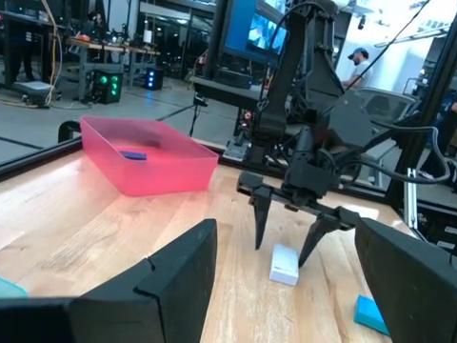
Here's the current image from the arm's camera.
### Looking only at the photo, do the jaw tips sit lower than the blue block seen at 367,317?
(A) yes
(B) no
B

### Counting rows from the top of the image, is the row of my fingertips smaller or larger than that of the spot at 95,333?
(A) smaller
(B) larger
A

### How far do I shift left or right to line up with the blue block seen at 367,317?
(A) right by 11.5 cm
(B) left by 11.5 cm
A

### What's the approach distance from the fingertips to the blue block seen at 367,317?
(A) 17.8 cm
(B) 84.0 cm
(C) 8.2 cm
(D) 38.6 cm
A

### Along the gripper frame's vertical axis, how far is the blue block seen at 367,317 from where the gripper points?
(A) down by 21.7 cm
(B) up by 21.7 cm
A

